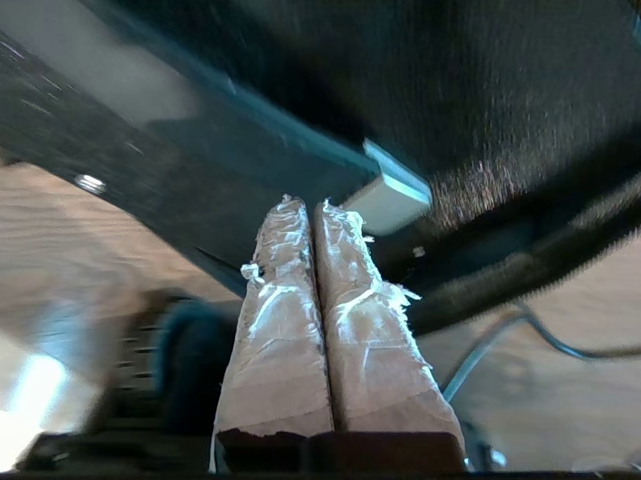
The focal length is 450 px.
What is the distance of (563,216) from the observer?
370 mm

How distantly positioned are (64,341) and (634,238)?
0.749 m

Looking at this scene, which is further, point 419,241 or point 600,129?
point 419,241

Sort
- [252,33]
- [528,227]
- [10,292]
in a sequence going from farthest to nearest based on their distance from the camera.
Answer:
1. [10,292]
2. [528,227]
3. [252,33]

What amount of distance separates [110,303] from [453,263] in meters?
0.425

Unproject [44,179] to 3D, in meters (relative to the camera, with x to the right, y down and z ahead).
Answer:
(-0.258, -0.056, 0.394)

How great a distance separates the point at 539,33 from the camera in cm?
26.4

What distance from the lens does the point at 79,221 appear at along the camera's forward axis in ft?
1.439

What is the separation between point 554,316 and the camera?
49.9 centimetres

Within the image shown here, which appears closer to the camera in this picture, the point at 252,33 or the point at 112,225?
the point at 252,33

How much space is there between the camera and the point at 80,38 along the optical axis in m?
0.264

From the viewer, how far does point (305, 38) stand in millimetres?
275

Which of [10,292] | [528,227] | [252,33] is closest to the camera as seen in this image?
[252,33]

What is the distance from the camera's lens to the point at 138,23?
0.259 metres

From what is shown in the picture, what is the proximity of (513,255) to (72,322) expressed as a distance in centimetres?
58.4

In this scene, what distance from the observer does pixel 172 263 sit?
1.587 feet

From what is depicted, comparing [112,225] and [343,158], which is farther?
[112,225]

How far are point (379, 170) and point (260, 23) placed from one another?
125 millimetres

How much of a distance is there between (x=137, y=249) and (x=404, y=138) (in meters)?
0.304

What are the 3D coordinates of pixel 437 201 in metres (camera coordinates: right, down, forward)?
(0.088, -0.030, 0.363)

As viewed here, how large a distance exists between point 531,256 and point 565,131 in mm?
130

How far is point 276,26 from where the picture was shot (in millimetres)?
268

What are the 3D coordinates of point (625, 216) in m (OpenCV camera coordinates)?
(0.225, -0.017, 0.364)
